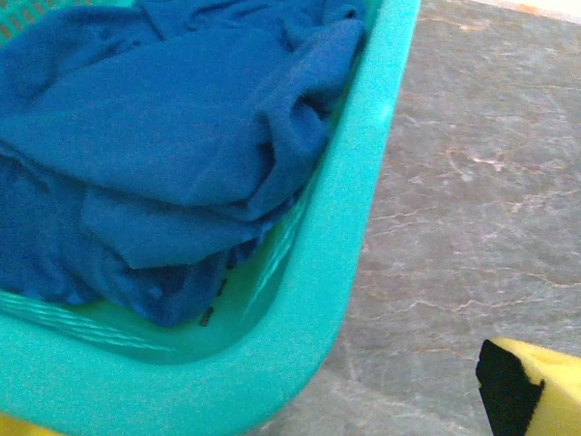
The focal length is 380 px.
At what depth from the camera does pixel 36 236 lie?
17.0 centimetres

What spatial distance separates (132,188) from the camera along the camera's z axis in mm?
151

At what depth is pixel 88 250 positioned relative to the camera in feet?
0.538

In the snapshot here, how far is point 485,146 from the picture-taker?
0.253 meters

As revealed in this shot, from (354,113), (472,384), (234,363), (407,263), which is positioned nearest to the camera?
(234,363)

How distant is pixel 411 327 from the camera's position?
18.0 centimetres

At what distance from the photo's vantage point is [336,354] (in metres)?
0.171

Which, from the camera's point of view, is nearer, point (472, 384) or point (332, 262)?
point (332, 262)

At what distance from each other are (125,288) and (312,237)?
0.361 ft

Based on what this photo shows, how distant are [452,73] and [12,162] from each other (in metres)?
0.299

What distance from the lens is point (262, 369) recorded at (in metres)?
0.070

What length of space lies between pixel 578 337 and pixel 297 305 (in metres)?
0.179

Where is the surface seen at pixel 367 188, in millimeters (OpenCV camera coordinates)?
(18, -7, 90)

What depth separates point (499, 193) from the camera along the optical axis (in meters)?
0.230

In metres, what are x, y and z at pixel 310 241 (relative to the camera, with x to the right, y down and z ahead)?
(0.004, 0.005, 0.083)

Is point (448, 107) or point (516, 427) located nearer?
point (516, 427)

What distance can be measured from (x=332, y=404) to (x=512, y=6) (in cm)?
40.5

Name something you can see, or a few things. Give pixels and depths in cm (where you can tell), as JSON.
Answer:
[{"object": "dark blue t-shirt", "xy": [155, 130]}, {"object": "teal basket", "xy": [352, 228], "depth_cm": 8.4}]
